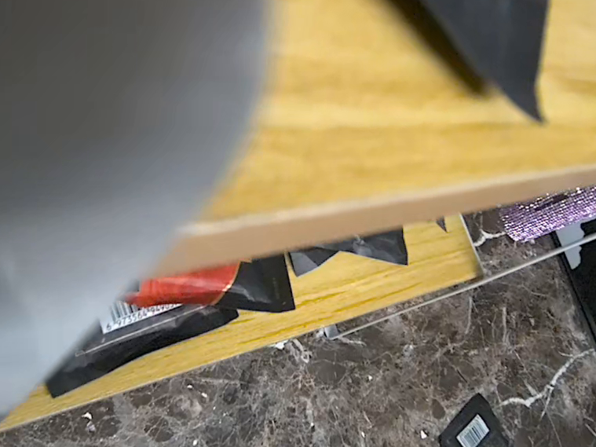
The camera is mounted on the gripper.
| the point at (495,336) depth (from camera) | 58 cm |
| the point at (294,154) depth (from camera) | 5 cm |
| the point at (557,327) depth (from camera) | 64 cm |
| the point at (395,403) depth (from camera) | 47 cm |
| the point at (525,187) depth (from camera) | 7 cm |
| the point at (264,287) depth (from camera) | 23 cm |
